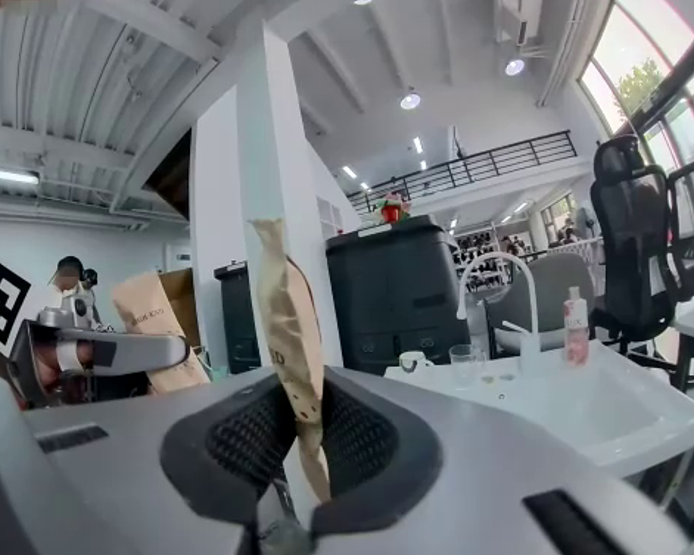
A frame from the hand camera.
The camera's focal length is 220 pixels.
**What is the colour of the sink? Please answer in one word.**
White

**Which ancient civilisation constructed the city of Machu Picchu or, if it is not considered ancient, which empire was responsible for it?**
Machu Picchu was constructed by the Inca Empire.

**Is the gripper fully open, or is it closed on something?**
Closed on something

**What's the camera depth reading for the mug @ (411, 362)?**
2.1 feet

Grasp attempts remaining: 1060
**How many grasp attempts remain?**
1060 grasp attempts

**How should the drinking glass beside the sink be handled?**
Gently, keeping it upright

